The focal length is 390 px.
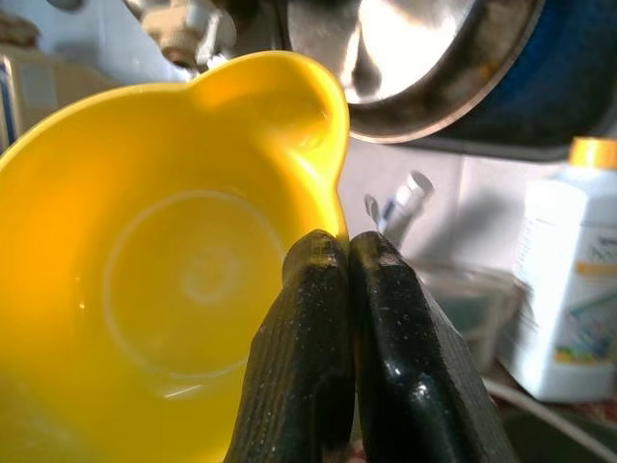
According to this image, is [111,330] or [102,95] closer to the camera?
[102,95]

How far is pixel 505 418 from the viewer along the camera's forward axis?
34.1 cm

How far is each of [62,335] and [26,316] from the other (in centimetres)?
1.3

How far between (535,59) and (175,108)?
347 mm

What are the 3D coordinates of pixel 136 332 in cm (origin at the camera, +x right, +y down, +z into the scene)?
(-6.3, 3.9, 14.2)

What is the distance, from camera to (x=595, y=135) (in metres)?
0.35

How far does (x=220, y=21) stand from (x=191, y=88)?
0.24m

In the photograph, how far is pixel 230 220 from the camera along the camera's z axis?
0.480ft

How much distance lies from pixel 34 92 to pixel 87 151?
0.47 m

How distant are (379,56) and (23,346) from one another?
1.189ft

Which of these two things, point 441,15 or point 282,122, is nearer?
point 282,122

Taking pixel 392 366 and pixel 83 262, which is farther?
pixel 83 262

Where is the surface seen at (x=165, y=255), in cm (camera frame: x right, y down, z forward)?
(-5.4, 1.1, 14.7)

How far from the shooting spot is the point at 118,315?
0.467 ft

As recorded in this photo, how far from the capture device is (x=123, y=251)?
0.14 meters

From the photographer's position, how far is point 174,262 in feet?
0.48

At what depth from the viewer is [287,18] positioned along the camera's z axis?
41.2cm

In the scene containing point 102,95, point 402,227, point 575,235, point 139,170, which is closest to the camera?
point 102,95

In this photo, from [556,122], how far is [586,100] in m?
0.03

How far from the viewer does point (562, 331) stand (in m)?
0.33

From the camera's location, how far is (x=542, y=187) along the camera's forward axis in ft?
1.18

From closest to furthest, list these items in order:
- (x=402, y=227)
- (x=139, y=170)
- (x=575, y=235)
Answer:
(x=139, y=170)
(x=575, y=235)
(x=402, y=227)

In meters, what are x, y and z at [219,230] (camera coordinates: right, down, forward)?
(-0.033, 0.001, 0.146)
